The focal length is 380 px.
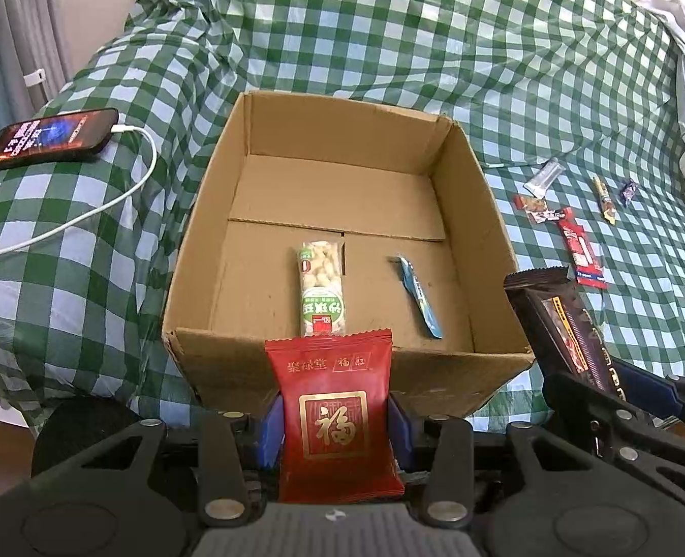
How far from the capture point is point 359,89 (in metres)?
0.613

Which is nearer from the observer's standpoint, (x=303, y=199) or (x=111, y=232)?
(x=111, y=232)

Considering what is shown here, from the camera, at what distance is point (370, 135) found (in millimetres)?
471

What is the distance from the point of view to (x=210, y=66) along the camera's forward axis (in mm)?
543

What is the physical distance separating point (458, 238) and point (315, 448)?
13.67 inches

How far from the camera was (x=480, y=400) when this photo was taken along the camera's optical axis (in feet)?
1.024

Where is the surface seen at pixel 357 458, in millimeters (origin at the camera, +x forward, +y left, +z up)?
(129, -6, -66)

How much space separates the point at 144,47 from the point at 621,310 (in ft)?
2.686

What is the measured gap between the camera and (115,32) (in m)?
0.672

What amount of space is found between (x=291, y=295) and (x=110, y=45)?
1.719ft

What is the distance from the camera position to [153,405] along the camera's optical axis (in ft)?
1.036

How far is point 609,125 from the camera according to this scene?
2.148 feet

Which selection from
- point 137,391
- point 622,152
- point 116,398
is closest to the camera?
point 116,398

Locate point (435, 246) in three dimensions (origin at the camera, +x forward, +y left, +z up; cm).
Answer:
(44.3, -11.1, 3.9)

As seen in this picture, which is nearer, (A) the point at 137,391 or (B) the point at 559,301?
(B) the point at 559,301

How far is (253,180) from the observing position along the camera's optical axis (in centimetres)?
45.9

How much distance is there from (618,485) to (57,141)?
0.428m

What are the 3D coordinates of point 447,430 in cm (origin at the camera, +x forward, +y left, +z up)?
(8.9, -2.7, -3.9)

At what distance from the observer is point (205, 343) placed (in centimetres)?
23.0

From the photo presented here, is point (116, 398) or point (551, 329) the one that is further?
point (116, 398)

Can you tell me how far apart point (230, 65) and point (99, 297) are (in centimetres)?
48.7

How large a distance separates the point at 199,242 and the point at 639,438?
0.319 m

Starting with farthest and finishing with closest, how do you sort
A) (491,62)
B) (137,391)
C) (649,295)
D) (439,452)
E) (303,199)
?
1. (491,62)
2. (649,295)
3. (303,199)
4. (137,391)
5. (439,452)
